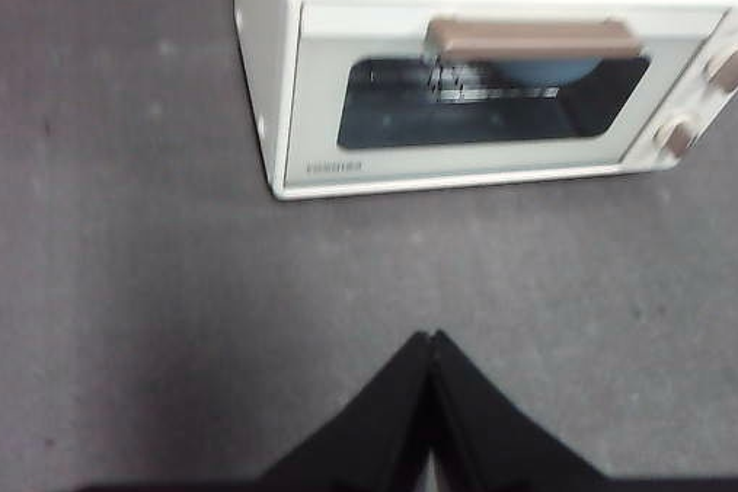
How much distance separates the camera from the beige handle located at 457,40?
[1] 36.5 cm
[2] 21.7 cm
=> 1
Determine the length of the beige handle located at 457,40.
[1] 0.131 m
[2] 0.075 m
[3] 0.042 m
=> 1
